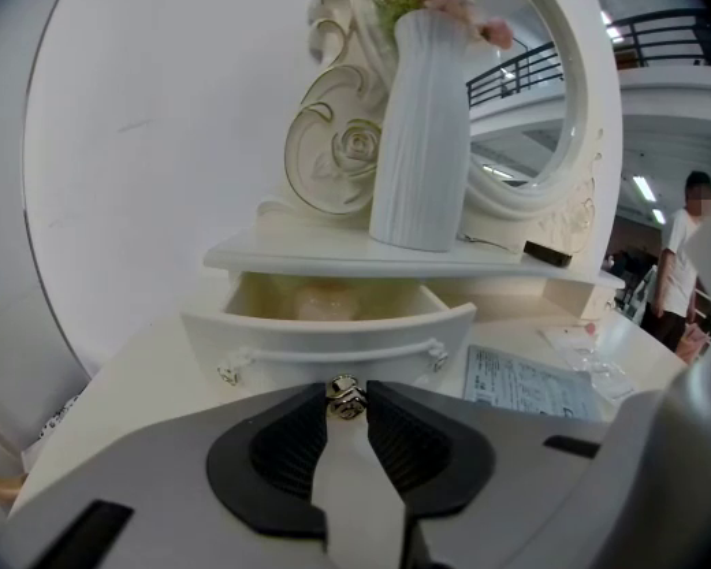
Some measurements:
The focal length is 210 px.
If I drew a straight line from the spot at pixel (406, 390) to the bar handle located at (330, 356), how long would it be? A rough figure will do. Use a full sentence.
The actual distance between the spot at pixel (406, 390) and the bar handle located at (330, 356) is close to 0.04 m.

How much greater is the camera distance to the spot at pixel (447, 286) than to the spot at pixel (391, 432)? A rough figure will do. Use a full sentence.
Behind the spot at pixel (391, 432), at a greater camera distance, sits the spot at pixel (447, 286), by 0.24 m.

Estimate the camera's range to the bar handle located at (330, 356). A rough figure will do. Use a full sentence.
Relative to the camera, the bar handle located at (330, 356) sits at a depth of 0.10 m.

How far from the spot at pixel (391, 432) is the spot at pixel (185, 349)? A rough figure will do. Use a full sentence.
The direct distance between the spot at pixel (185, 349) and the spot at pixel (391, 432) works out to 0.19 m.

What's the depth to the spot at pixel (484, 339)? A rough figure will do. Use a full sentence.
From the lens, the spot at pixel (484, 339) is about 0.21 m away.

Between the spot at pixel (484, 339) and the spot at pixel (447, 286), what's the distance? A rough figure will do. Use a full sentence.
The estimated distance from the spot at pixel (447, 286) to the spot at pixel (484, 339) is 0.12 m.

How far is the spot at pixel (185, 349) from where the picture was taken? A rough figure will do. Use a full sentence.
The spot at pixel (185, 349) sits 0.15 m from the camera.

